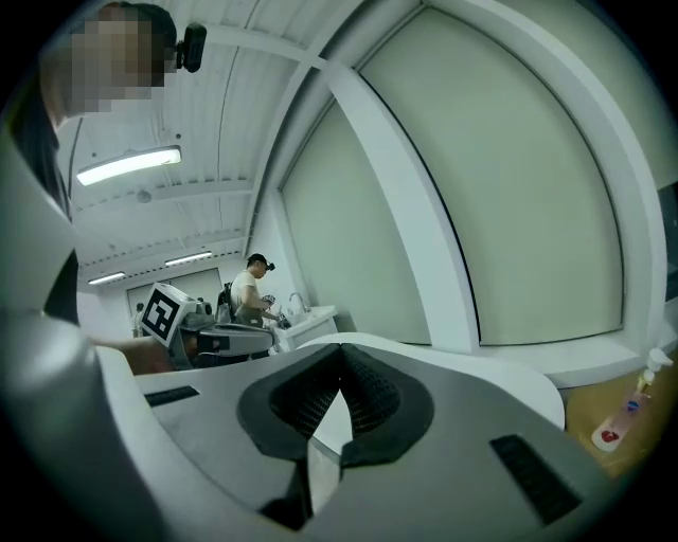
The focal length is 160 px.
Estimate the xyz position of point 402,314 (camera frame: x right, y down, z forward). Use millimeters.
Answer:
(452, 344, 1083)

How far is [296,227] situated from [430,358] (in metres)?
1.963

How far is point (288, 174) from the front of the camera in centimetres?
191.1

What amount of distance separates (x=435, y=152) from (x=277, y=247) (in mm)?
2173

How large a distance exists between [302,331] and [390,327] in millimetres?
707

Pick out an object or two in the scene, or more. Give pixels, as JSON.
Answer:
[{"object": "person", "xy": [247, 292]}]

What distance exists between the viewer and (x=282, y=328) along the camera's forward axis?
4.161 ft

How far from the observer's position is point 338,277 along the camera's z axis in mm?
1559

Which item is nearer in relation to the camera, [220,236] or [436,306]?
[436,306]

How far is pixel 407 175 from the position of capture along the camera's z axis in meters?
0.678

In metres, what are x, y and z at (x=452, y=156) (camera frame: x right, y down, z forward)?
(0.575, -0.564, 0.611)

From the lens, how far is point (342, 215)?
1328 mm

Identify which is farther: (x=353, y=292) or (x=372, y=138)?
(x=353, y=292)

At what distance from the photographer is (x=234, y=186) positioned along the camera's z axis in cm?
202.5

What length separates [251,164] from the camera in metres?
1.890

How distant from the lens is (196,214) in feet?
7.694

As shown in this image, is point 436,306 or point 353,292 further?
point 353,292

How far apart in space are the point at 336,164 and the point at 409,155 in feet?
2.546
